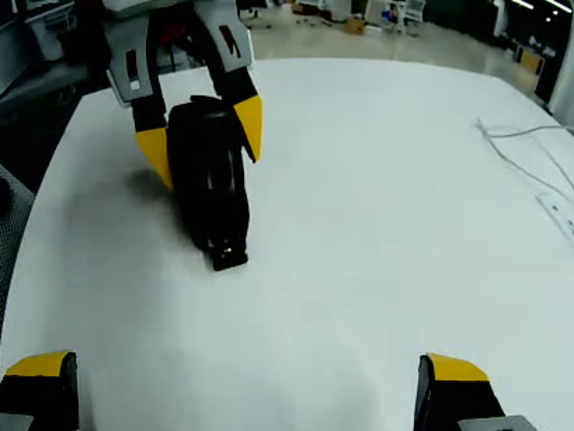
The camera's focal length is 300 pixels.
Q: Distance of the surface at <128, 122> from the lens?
A: 318 mm
Q: what is distance between the surface at <79, 298> and the surface at <442, 325>
A: 242 mm
Q: Report the depth value at the tape measure seen at <212, 180>.
A: 173 mm
